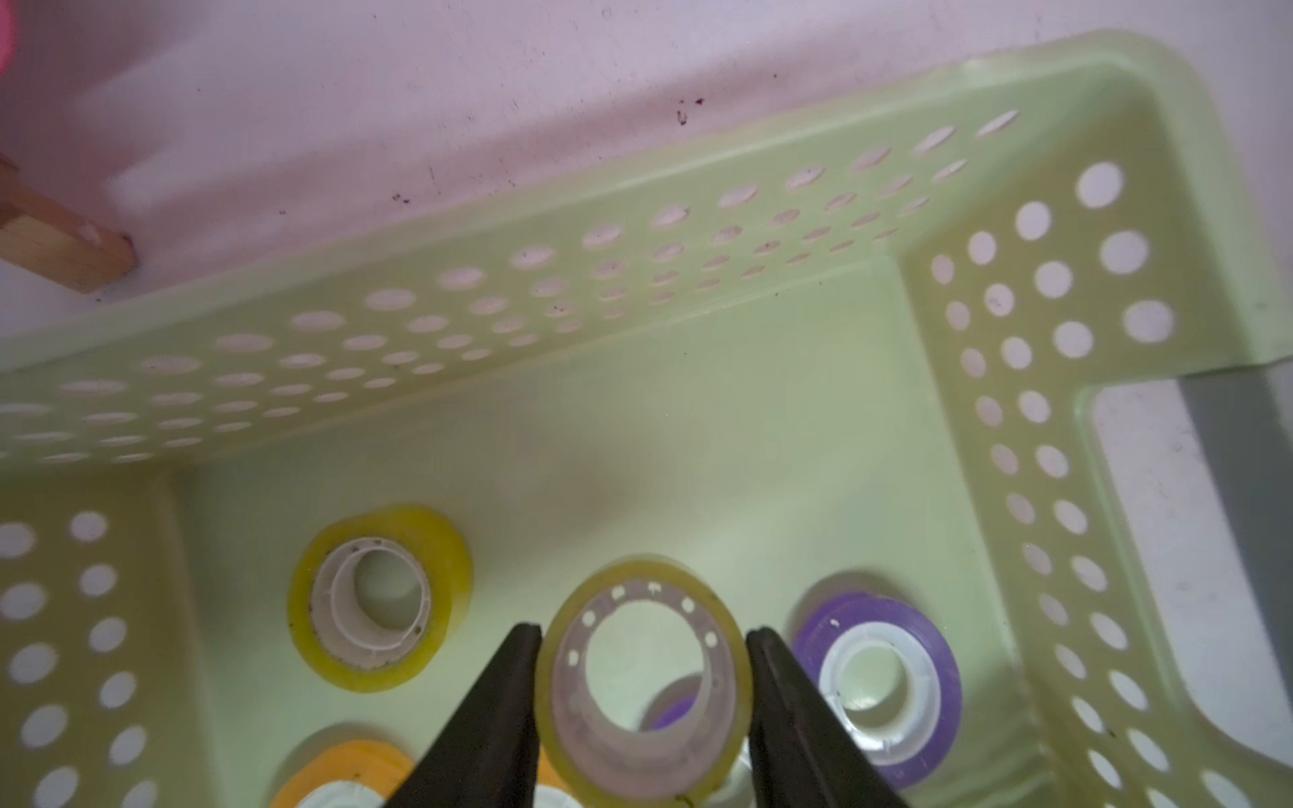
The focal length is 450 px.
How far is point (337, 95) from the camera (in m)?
0.168
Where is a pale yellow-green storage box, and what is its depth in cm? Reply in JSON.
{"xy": [761, 351], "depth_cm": 16.1}
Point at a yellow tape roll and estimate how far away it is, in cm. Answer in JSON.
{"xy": [361, 654], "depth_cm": 13.6}
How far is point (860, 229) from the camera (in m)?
0.135
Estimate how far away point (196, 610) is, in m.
0.149
